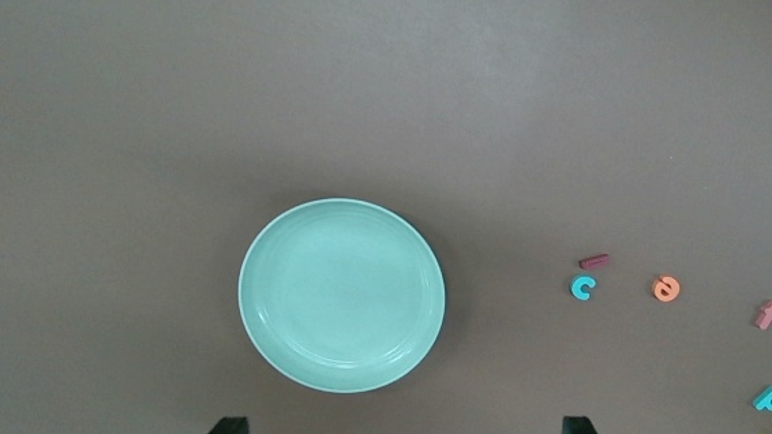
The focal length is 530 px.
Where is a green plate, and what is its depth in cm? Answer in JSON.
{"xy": [341, 283], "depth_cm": 52.3}
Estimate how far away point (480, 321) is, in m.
0.54
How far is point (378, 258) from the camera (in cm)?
51.8
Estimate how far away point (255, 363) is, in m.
0.55
